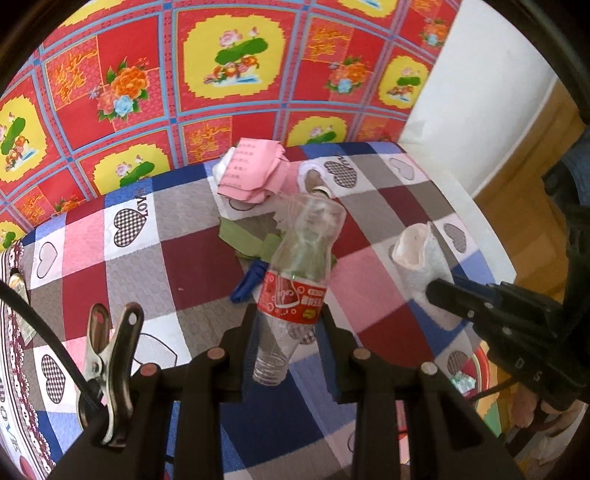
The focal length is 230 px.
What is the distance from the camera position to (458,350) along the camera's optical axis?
200 millimetres

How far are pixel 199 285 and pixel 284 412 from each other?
0.455 ft

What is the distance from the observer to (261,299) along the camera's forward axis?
0.109 metres

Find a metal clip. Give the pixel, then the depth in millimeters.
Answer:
(110,354), 53 millimeters

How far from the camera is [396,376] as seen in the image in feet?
0.221

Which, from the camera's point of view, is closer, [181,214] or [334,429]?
[334,429]

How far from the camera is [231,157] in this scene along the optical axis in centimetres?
24.3

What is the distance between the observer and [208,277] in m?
0.207

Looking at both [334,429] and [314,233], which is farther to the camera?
[334,429]

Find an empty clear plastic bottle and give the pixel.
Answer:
[300, 258]

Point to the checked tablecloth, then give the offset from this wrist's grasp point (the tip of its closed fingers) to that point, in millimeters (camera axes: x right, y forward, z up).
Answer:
(191,258), offset (-93, 82, 28)

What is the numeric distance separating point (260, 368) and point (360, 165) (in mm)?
324

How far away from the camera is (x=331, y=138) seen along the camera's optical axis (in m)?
0.352

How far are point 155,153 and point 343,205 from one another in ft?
0.839

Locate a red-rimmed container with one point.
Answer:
(475, 373)

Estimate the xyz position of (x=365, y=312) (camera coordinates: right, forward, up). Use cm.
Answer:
(8.1, 21.3, -6.0)

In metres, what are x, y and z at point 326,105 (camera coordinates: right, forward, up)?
(0.062, 0.284, 0.221)

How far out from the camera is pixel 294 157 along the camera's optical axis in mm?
311

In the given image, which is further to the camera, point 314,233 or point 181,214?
point 181,214

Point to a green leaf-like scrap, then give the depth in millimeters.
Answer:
[250, 240], 232 millimeters

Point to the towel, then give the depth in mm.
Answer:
(420, 254), 125 mm

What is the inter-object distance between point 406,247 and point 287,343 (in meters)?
0.096

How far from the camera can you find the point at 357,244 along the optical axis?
0.825 feet
